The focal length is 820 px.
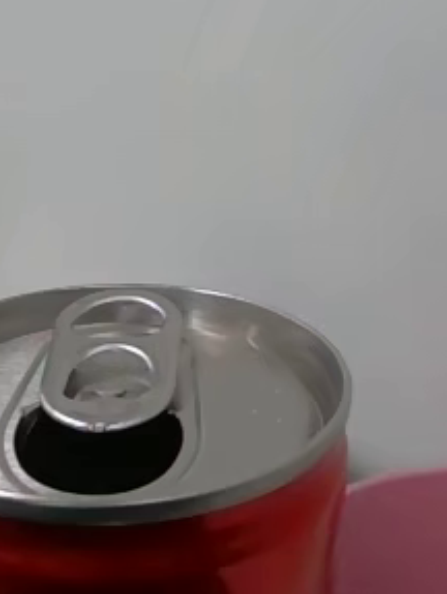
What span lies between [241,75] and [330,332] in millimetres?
151

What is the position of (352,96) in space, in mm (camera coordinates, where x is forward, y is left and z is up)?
(422, -63, 99)

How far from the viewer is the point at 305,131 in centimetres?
44.6

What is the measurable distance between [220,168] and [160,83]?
2.68 inches

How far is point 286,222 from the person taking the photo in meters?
0.468

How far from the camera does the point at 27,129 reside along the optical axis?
1.995 feet

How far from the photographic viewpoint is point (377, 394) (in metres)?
0.454

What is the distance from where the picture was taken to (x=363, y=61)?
1.357 ft

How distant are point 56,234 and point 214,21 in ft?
0.721

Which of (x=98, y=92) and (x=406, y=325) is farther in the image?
(x=98, y=92)

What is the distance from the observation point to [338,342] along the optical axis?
463 millimetres

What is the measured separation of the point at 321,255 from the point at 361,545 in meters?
0.155

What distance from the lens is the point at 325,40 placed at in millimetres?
424

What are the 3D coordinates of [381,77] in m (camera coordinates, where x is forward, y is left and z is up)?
(0.409, -0.075, 0.105)

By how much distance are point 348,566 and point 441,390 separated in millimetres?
102

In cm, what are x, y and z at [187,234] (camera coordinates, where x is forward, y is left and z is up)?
(52.3, 2.4, 3.9)

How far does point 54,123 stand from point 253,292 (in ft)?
0.671

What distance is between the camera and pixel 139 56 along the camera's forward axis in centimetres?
51.2

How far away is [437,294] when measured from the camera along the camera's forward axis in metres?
0.416
